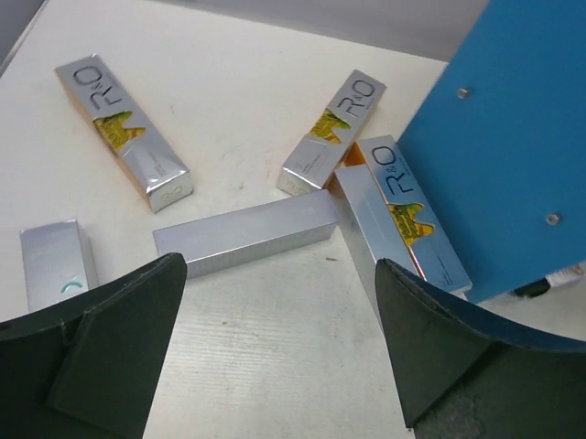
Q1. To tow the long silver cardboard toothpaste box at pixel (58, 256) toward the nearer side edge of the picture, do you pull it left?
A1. yes

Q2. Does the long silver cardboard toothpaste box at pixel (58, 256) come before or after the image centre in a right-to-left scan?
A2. after

